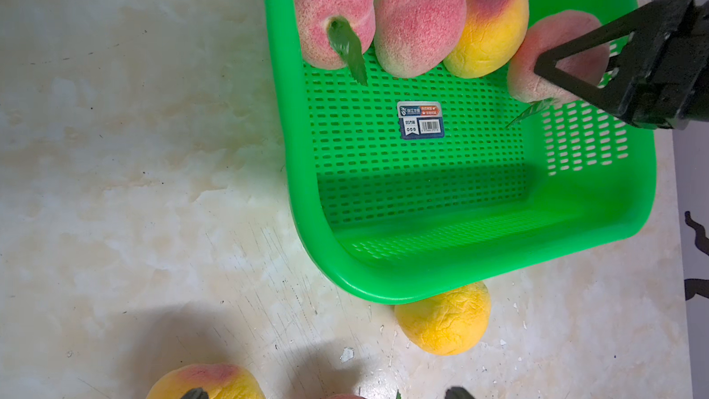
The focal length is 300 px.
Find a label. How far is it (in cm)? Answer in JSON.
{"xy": [422, 121], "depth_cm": 29.2}
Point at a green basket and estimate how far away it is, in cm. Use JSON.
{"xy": [419, 217], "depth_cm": 28.6}
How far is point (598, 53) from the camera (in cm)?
24.6
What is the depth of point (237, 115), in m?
0.23
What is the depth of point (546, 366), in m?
0.36
